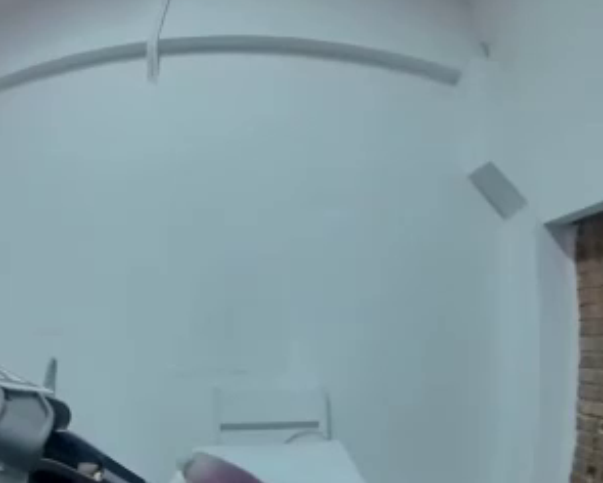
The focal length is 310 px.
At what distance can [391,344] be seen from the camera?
95.1cm

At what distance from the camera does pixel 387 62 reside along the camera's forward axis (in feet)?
4.249

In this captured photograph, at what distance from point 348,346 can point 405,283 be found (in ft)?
0.978

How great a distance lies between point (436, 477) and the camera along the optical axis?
0.818 m

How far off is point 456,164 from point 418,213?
30.3 centimetres

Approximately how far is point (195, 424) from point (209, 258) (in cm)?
52.8

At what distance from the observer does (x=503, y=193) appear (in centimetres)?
108.6

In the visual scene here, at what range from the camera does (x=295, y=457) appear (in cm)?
66.8

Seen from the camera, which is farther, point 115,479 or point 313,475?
point 313,475

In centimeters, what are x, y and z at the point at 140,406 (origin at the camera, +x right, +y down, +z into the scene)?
(-52.8, 48.5, 82.4)

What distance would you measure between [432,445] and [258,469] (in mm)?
653

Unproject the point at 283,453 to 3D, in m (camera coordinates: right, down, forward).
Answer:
(-0.059, 0.559, 0.695)

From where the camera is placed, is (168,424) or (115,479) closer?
(115,479)

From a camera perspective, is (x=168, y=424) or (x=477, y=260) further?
(x=477, y=260)

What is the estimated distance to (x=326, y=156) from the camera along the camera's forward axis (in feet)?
3.704

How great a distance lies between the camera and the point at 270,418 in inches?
32.47

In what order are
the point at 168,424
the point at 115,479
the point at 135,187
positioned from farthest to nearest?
the point at 135,187, the point at 168,424, the point at 115,479

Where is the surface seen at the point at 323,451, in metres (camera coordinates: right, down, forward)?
(0.056, 0.563, 0.704)

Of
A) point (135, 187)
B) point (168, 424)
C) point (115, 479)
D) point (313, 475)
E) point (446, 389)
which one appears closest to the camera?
point (115, 479)

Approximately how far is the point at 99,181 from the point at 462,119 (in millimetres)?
1427

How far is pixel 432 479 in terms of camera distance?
81.5 centimetres

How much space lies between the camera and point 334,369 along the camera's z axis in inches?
35.83

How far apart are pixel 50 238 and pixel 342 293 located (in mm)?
1035
